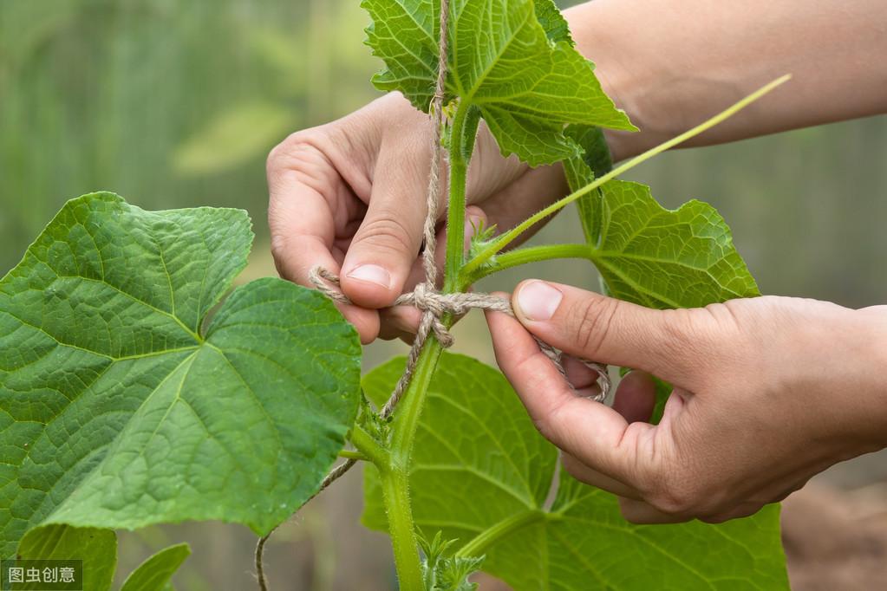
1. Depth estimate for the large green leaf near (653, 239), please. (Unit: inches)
19.0 in
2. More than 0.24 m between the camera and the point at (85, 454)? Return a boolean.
True
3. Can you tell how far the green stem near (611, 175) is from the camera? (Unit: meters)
0.443 m
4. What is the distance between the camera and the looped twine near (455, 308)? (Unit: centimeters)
46.8 cm
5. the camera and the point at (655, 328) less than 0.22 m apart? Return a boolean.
False
